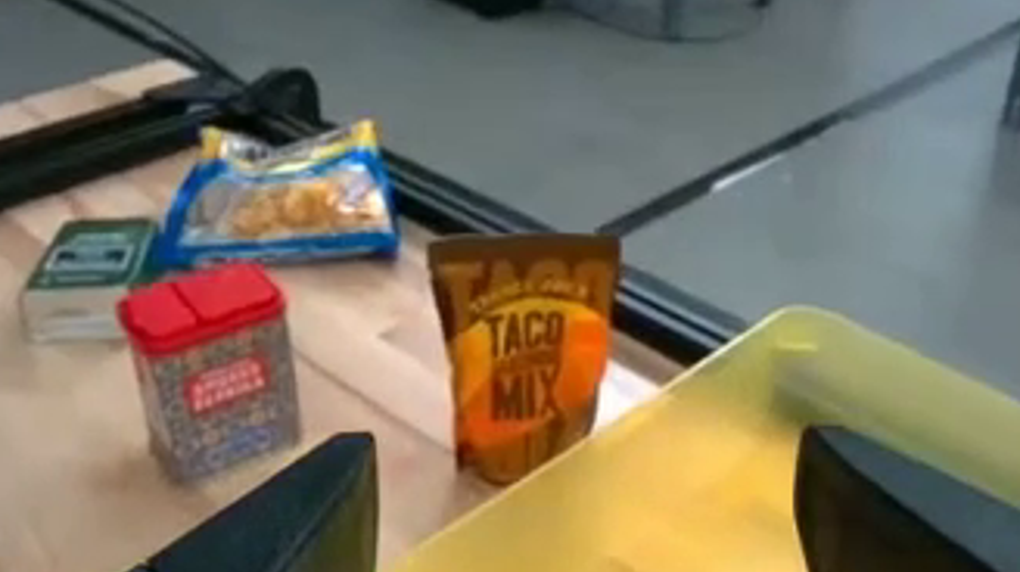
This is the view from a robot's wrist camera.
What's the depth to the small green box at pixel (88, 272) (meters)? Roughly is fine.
0.55 m
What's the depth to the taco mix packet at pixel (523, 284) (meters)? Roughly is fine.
0.41 m
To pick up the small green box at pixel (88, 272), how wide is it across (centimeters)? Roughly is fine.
6 cm
